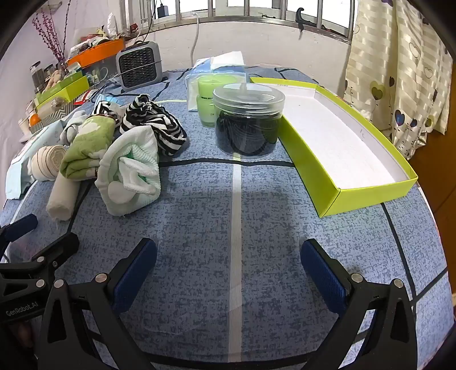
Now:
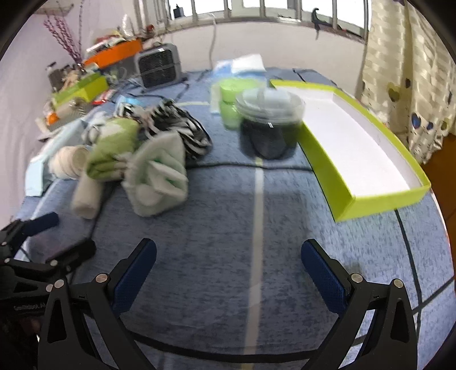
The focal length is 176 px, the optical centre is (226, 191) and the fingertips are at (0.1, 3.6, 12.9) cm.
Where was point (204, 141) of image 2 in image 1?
[180, 137]
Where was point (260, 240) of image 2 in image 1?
[238, 239]
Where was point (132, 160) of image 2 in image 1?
[104, 157]
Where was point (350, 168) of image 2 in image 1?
[334, 162]
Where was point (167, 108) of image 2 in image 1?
[142, 103]
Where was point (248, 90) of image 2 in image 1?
[226, 84]
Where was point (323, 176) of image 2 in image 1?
[305, 170]
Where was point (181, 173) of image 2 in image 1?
[154, 169]
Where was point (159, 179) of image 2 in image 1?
[131, 175]
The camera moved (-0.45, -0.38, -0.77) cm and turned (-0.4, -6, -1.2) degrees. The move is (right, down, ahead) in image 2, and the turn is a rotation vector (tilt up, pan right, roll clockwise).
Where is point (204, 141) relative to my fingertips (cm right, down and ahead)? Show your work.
Same point in image 1: (180, 137)
Lens distortion: small
With the camera's turn undone = (180, 137) rotated by (0.4, 6, 1.2) degrees = (200, 136)
Disparity in y = 136 - 141 = -5 px, too small to triangulate
Depth by eye ≈ 17.1 cm
Right of the camera ≈ -2.2 cm
Down from the camera ≈ -5.0 cm
Offset = (right, down, depth) - fingertips = (-2.2, -5.0, 17.1) - (0.1, 3.6, 12.9) = (-2.3, -8.6, 4.2) cm
Is that point where the fingertips would close? no
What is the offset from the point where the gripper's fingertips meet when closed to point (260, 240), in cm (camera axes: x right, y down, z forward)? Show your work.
Same point in image 1: (238, 239)
Lens distortion: small
With the camera's turn undone = (238, 239) rotated by (0.4, 6, 1.2) degrees = (256, 239)
Disparity in x = 256 - 260 = -4 px, too small to triangulate
Depth by eye ≈ 12.0 cm
Right of the camera ≈ 2.4 cm
Down from the camera ≈ 3.6 cm
Offset = (right, down, depth) - fingertips = (2.4, 3.6, 12.0) - (0.1, 3.6, 12.9) = (2.3, 0.0, -0.9) cm
Is that point where the fingertips would close? maybe
